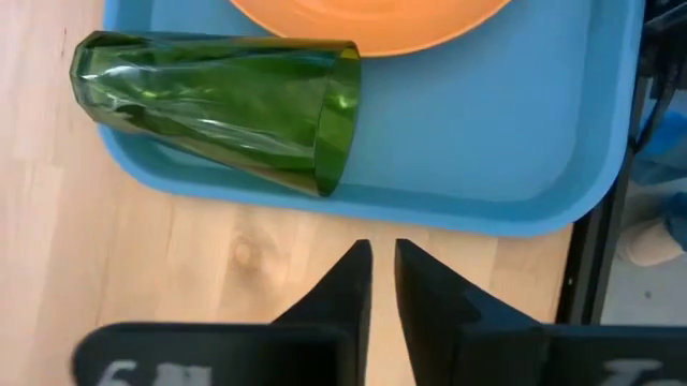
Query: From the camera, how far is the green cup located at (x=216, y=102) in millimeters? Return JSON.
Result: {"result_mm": 192}
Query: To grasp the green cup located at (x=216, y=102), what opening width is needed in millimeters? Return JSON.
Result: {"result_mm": 72}
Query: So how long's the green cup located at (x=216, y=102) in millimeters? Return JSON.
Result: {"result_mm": 170}
